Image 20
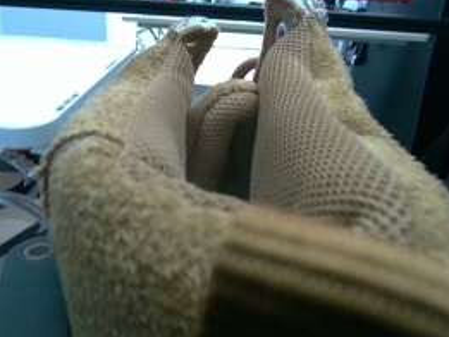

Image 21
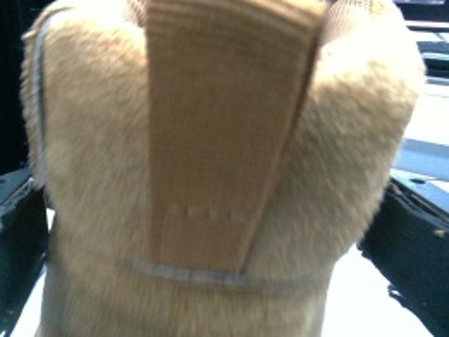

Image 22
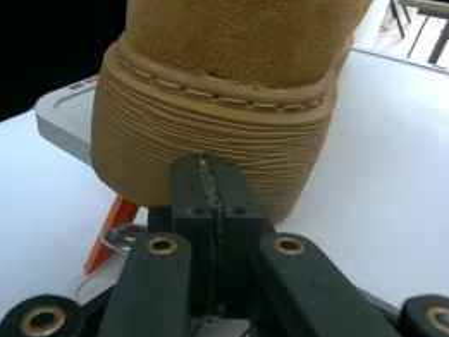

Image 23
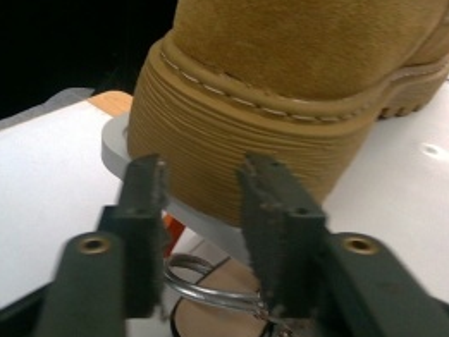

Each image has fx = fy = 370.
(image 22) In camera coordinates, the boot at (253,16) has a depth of 118 mm.
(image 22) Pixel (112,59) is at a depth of 128 mm.
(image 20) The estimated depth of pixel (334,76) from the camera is 87 mm.
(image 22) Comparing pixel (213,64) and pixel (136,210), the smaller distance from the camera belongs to pixel (213,64).
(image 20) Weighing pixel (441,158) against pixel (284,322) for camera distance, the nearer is pixel (284,322).
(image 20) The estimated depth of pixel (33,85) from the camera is 257 mm.
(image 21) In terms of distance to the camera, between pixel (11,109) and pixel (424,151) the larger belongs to pixel (424,151).
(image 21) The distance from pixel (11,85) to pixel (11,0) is 295 mm.
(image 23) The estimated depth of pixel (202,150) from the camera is 118 mm.
